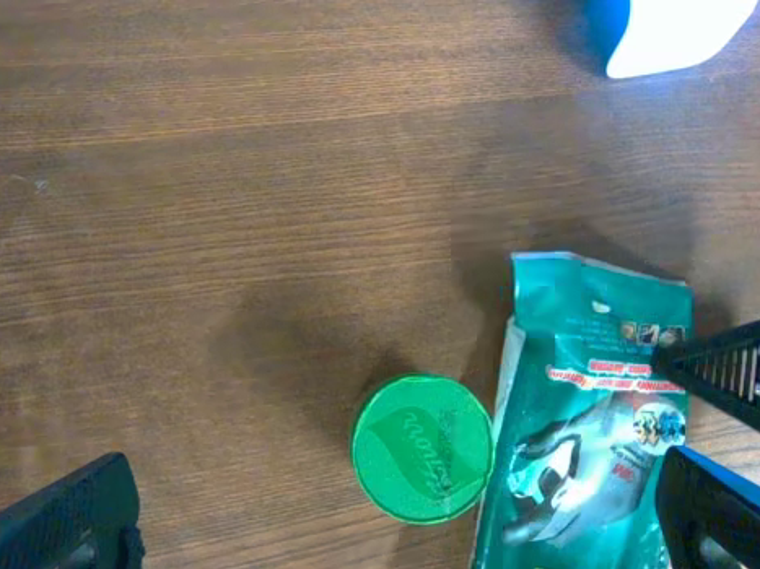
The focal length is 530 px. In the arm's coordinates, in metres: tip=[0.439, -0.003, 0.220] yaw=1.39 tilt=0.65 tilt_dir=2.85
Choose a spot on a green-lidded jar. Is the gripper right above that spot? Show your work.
Green-lidded jar: pixel (422, 439)
Spot straight below the gripper: (370, 429)
Offset right in the image ≈ 0.024 m
Offset up in the image ≈ -0.004 m
Image right, in the arm's axes = (cos(yaw), sin(yaw)) = (cos(1.39), sin(1.39)) = (0.180, 0.984)
Image up, in the arm's axes = (-sin(yaw), cos(yaw)) = (-0.984, 0.180)
Move = offset right × image right + offset up × image up = 0.024 × (0.180, 0.984) + (-0.004) × (-0.984, 0.180) = (0.008, 0.023) m
Goal = tip + move = (0.439, -0.003) + (0.008, 0.023) = (0.447, 0.020) m
Distance to move = √(0.008² + 0.023²) = 0.024 m
Lined up (within 0.02 m)? 0.024 ≥ 0.02, so no
